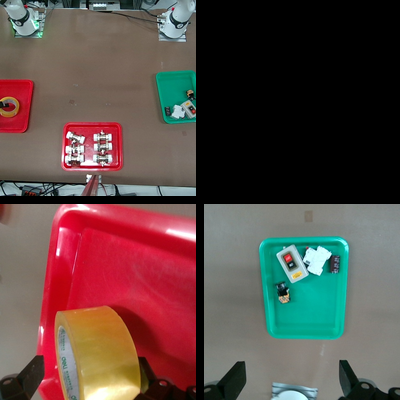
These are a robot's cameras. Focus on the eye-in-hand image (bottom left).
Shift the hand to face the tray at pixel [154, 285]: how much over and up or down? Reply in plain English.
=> 6.1 cm to the right and 7.7 cm up to line up with the tray at pixel [154, 285].
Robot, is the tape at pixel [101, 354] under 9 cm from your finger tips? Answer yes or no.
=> Yes.
